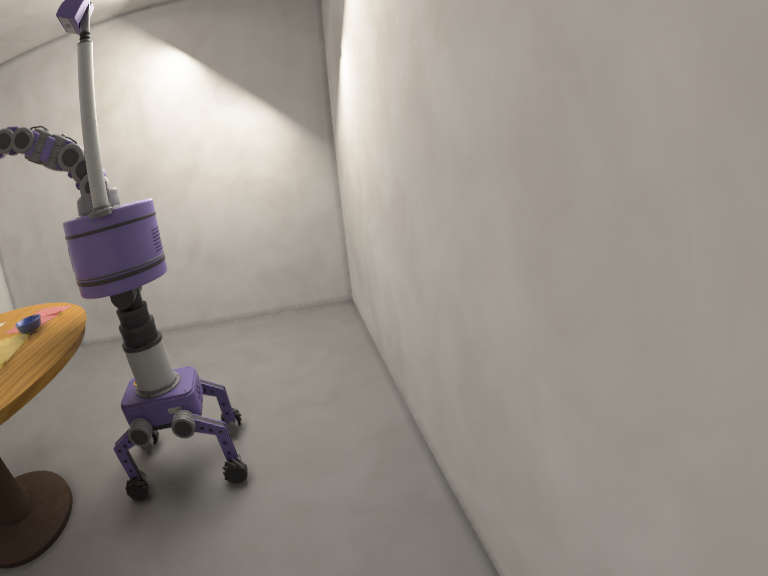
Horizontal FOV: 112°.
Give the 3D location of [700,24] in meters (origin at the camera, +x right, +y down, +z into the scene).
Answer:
(0.289, -0.241, 0.219)

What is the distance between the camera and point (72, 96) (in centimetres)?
207.5

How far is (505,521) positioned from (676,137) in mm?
912

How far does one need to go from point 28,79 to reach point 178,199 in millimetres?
1783

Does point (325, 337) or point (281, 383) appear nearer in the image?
point (281, 383)

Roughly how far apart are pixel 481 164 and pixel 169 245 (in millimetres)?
2634

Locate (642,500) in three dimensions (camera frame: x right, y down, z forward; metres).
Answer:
(0.344, 0.282, 0.392)

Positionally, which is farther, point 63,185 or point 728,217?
point 63,185

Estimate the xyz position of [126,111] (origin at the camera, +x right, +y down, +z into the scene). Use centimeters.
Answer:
(-188.2, -129.0, 225.2)

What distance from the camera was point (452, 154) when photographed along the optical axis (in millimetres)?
839

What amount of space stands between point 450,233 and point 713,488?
771 millimetres

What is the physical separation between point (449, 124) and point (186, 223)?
2422mm

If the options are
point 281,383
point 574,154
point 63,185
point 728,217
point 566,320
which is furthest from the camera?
point 63,185

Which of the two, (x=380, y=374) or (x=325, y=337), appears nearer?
(x=380, y=374)

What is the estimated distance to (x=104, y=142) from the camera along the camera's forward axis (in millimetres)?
2272

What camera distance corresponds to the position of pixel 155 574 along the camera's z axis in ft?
2.941

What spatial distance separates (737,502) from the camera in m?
0.244

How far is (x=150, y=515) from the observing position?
3.744 feet

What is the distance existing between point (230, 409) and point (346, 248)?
1.680 m

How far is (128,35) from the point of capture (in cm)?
205.9

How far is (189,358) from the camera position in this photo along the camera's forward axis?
93.24 inches

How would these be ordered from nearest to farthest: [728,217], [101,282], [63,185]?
[728,217]
[101,282]
[63,185]

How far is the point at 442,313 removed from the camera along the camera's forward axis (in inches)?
43.13
